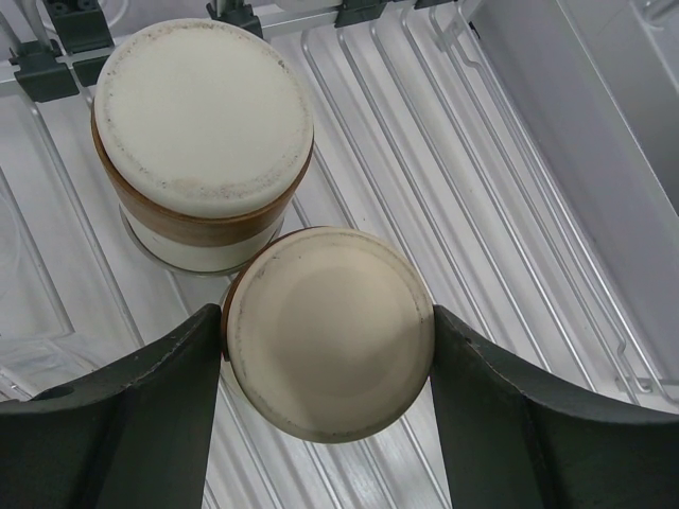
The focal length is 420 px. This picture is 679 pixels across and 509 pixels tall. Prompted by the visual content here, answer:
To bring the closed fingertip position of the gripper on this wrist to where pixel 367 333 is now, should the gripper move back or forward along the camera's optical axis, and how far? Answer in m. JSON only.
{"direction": "back", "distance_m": 0.025}

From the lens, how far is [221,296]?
0.24 meters

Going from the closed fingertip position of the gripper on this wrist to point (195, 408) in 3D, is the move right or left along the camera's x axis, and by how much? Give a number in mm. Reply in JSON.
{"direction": "left", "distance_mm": 35}

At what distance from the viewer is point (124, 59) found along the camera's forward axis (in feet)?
0.40

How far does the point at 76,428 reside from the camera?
0.208 feet

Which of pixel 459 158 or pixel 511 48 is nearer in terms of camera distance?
pixel 459 158

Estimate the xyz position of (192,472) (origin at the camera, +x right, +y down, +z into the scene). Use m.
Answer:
(-0.039, 0.058, 0.111)

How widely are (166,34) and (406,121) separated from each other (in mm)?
204

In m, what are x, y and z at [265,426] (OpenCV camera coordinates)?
(-0.041, 0.094, 0.230)

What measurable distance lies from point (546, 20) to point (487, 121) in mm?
92

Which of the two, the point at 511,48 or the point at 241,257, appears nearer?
the point at 241,257

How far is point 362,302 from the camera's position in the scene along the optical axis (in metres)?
0.12

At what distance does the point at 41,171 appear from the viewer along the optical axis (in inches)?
8.77

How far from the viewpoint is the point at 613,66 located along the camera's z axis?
0.30 meters

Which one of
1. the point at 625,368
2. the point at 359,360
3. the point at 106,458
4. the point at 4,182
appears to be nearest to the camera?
the point at 106,458

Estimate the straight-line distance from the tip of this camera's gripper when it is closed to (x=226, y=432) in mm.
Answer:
120

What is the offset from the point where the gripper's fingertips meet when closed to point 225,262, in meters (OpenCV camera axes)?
(-0.043, -0.018, 0.023)

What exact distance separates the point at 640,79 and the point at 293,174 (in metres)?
0.30

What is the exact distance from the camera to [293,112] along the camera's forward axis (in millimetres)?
134

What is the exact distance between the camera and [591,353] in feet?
1.00

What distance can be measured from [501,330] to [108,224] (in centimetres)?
25.6

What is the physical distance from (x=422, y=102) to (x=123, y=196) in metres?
0.24

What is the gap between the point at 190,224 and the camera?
0.13 m

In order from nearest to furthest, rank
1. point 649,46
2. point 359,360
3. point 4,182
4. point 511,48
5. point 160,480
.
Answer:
point 160,480 → point 359,360 → point 4,182 → point 649,46 → point 511,48

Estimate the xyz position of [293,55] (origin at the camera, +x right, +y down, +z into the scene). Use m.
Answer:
(-0.031, -0.138, 0.282)

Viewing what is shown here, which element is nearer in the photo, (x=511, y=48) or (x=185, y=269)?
(x=185, y=269)

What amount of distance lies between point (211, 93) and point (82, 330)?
0.511ft
